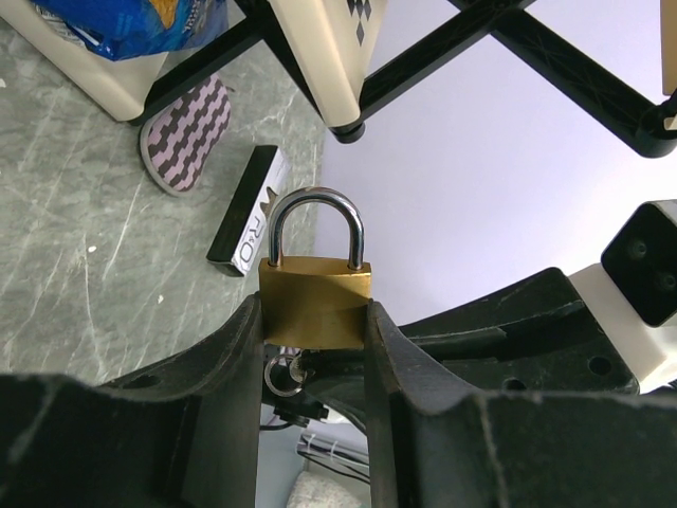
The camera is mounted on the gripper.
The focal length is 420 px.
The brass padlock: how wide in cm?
3.6 cm.

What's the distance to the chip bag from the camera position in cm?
24.9 cm.

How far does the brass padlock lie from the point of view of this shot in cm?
13.5 cm.

